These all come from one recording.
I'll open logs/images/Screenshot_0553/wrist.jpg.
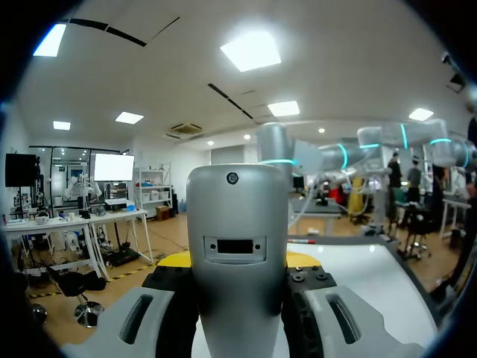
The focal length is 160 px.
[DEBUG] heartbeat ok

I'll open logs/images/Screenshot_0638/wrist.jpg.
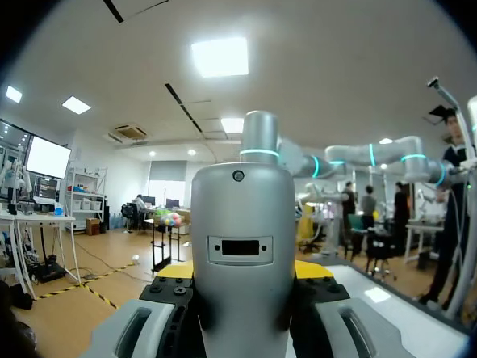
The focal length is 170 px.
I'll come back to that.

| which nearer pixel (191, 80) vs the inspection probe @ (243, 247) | the inspection probe @ (243, 247) |
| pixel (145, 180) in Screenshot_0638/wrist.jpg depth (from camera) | 5.40 m |
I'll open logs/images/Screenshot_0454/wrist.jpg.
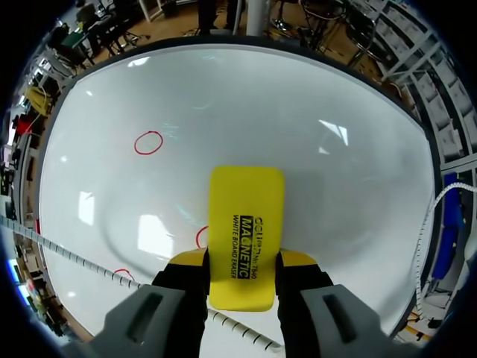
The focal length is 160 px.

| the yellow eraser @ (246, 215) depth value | 0.09 m |
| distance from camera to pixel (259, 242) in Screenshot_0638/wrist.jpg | 0.07 m |
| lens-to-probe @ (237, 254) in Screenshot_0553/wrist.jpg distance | 0.07 m |
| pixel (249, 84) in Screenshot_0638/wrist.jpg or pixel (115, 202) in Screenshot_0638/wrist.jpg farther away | pixel (115, 202) in Screenshot_0638/wrist.jpg |
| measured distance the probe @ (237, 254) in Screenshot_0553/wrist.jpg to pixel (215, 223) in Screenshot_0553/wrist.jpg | 0.02 m |
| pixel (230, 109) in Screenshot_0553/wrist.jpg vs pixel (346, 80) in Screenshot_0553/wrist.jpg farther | pixel (230, 109) in Screenshot_0553/wrist.jpg |
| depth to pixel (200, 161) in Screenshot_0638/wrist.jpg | 5.51 m |
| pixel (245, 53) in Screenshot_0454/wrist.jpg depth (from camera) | 0.15 m |
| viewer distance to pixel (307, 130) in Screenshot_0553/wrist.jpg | 4.12 m |
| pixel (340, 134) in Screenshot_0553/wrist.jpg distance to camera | 4.02 m |
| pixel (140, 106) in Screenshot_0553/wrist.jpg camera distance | 2.36 m |
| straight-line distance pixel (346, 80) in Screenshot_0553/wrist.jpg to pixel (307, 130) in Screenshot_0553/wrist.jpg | 2.41 m |
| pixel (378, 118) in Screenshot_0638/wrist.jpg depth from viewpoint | 2.20 m |
